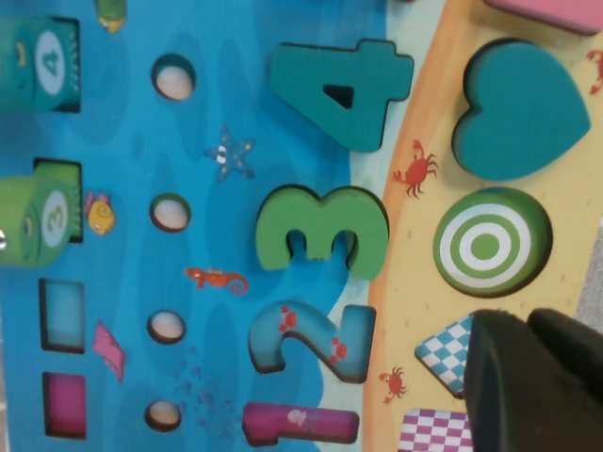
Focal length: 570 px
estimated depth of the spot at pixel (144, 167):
7 in
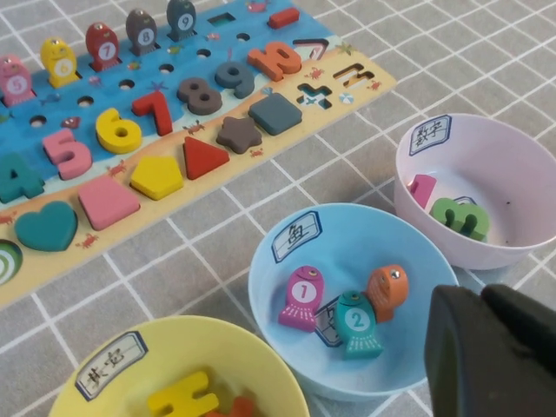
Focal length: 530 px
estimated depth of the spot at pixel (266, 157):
16 in
